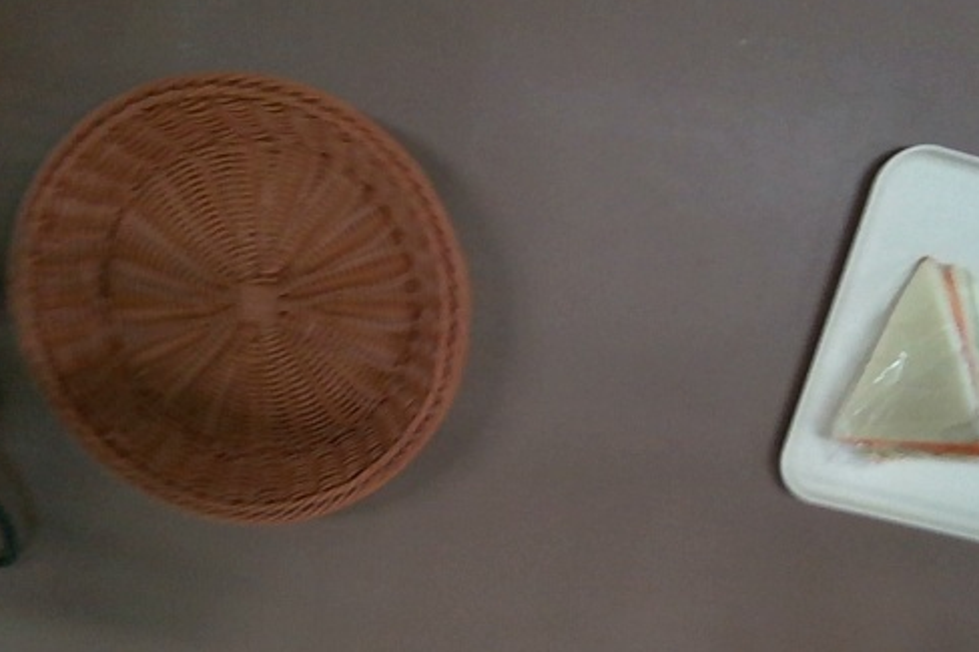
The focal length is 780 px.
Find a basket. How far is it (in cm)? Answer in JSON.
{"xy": [239, 285], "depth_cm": 53.9}
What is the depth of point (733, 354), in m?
0.566
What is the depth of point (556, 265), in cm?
55.1
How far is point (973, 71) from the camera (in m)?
0.527
